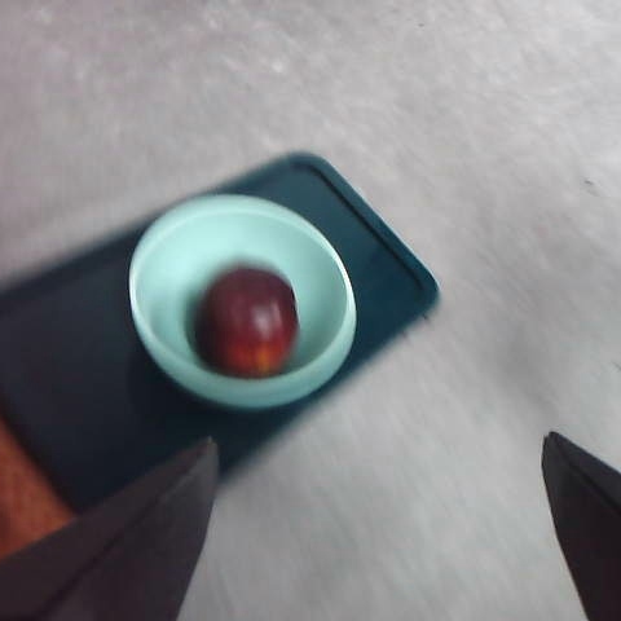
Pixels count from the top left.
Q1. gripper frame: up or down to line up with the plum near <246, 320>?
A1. down

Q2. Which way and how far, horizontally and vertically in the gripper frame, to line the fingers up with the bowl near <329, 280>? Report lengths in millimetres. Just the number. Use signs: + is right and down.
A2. [-34, 39]

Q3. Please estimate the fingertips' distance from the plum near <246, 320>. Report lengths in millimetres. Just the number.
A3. 209

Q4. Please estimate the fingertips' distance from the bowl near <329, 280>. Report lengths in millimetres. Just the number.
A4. 251

